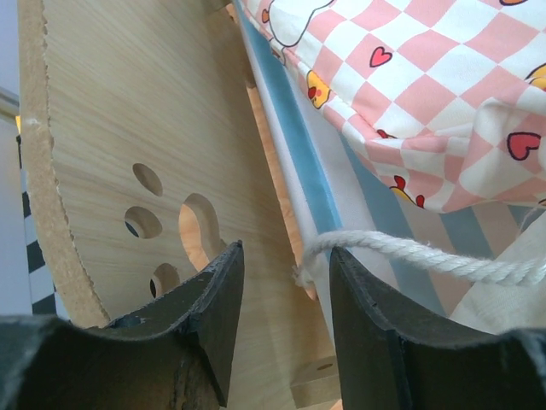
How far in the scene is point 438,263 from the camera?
0.348 feet

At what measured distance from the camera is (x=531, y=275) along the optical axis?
0.092 metres

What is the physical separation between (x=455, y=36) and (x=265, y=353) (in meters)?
0.170

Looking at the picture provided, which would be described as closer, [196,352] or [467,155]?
[196,352]

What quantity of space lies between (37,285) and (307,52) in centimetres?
40.6

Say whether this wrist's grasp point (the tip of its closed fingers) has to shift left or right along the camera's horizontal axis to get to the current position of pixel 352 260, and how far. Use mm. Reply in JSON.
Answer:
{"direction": "right", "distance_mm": 21}

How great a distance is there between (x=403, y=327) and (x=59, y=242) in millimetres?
100

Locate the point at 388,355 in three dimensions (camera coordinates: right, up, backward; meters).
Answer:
(0.020, -0.026, -0.063)

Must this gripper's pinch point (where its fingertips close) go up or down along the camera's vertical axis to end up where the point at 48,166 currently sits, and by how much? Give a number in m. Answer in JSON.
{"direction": "up", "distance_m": 0.031}

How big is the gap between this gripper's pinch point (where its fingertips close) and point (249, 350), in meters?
0.065

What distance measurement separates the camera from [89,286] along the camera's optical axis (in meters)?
0.111

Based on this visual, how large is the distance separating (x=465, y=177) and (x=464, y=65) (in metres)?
0.042

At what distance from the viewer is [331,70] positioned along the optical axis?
17.3cm

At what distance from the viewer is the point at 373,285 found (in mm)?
98

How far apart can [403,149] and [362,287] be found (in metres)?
0.067

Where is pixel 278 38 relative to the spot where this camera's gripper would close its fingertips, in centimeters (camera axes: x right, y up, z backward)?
(-0.2, 11.0, -5.3)

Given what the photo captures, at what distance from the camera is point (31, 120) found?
12.1 cm

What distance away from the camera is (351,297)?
9.9 cm

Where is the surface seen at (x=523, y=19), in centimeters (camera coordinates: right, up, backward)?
(8.6, 6.4, -12.2)

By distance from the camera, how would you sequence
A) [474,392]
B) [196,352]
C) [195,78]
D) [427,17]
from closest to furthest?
[474,392]
[196,352]
[427,17]
[195,78]

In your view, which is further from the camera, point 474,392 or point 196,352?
point 196,352

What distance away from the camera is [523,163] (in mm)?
106

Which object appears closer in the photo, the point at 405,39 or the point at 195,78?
the point at 405,39

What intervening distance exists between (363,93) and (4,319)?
0.151 meters

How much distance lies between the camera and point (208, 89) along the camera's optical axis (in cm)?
23.4

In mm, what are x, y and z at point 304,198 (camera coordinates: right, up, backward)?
(18, 4, -208)

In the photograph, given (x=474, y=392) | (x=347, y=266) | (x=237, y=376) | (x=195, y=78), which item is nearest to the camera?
(x=474, y=392)
